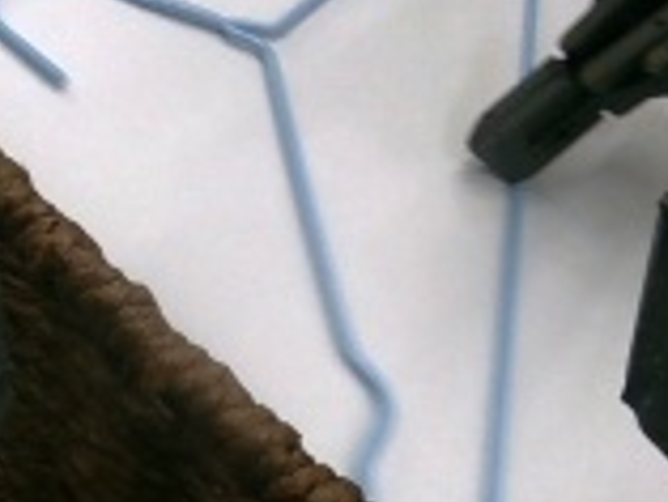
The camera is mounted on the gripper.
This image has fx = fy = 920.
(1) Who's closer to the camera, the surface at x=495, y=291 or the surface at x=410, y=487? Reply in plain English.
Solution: The surface at x=410, y=487 is nearer the lens.
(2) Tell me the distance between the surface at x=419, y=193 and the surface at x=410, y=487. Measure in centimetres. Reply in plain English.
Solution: Estimated: 10.9 centimetres.
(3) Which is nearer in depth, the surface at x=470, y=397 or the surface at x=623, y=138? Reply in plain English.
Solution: Closer: the surface at x=470, y=397
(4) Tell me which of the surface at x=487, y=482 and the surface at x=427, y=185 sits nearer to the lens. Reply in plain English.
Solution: The surface at x=487, y=482 is nearer the lens.
